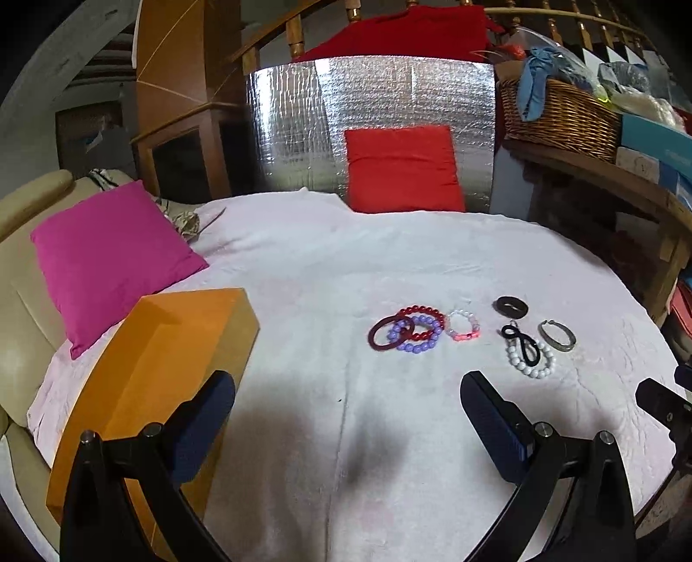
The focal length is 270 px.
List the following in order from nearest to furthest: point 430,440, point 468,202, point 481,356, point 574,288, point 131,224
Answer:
point 430,440
point 481,356
point 574,288
point 131,224
point 468,202

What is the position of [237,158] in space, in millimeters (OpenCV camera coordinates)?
(-444, -565, 920)

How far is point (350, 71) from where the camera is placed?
733 mm

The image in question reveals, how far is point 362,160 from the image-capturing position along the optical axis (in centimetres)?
84.9

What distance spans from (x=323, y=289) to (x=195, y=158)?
81.0cm

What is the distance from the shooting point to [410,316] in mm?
337

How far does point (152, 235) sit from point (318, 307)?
18.47 inches

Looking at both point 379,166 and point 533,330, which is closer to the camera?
point 533,330

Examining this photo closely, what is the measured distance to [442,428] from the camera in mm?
210

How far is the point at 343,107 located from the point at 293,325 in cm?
89.7

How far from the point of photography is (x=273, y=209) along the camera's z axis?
0.685m

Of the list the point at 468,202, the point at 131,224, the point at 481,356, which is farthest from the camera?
the point at 468,202

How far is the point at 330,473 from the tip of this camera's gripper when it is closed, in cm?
13.6

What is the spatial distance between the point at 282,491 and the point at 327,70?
1.169 m

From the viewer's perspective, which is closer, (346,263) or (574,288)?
(574,288)

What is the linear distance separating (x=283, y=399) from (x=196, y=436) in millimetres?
212

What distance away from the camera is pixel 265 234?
648 millimetres

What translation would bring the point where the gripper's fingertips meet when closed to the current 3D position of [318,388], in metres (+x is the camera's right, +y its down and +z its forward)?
(-0.029, 0.064, 0.144)

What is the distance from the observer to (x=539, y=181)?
85.4 cm

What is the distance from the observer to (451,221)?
0.570 m

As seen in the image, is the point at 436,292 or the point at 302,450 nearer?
the point at 302,450

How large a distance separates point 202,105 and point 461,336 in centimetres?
104.1

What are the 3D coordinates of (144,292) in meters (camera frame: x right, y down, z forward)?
(-0.419, -0.008, 0.438)

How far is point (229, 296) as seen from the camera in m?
0.315

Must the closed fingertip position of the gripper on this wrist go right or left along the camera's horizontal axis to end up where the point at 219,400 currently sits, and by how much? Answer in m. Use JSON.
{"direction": "left", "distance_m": 0.048}

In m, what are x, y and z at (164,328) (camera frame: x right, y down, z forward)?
(-0.300, 0.053, 0.364)

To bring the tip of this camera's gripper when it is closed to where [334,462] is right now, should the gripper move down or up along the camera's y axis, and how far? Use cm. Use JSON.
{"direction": "down", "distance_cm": 11.3}
